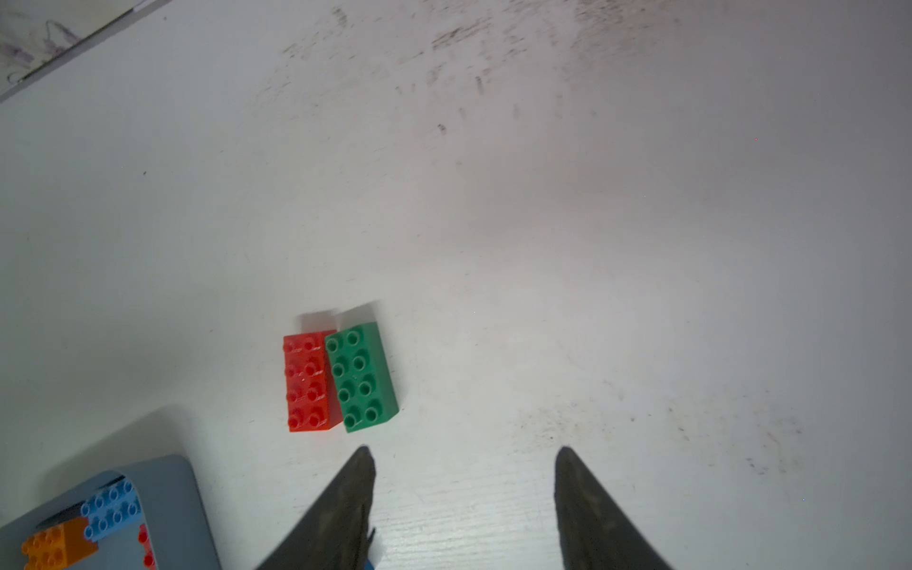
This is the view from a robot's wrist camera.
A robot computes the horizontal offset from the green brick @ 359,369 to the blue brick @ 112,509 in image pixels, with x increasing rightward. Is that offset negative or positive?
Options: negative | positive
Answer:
negative
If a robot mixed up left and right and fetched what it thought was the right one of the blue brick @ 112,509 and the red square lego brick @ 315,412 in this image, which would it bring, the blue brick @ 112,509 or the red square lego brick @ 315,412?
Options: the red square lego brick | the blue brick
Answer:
the blue brick
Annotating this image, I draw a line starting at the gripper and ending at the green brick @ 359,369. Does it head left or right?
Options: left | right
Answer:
left
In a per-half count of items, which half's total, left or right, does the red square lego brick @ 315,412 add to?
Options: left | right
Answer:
left
